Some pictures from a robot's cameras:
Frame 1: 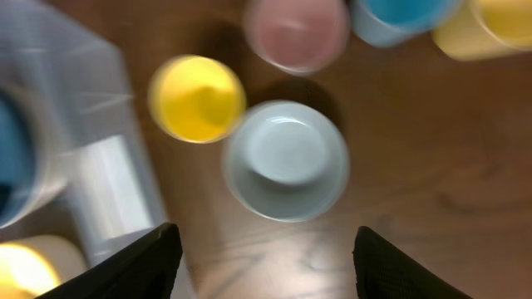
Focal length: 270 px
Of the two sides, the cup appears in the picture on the right.
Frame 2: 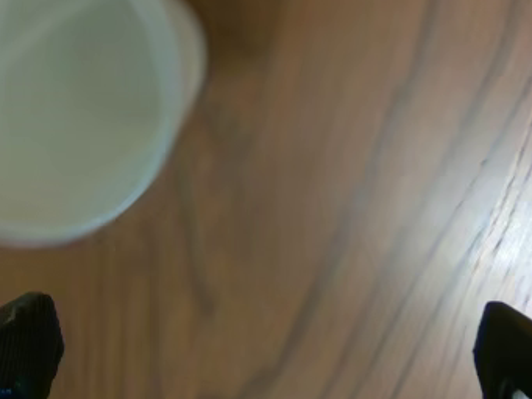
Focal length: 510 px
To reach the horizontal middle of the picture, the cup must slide right.
